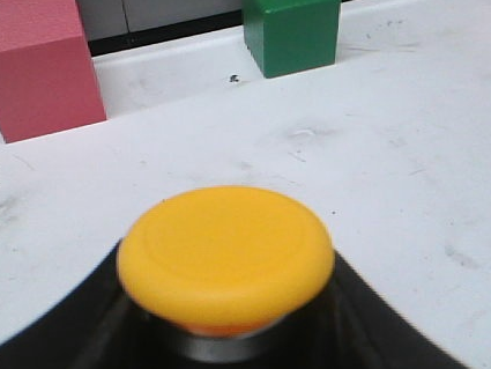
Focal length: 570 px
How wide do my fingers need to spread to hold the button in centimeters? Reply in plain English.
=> The true width of the button is 3.7 cm.
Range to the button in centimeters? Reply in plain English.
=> The distance between the lens and the button is 9.5 cm.
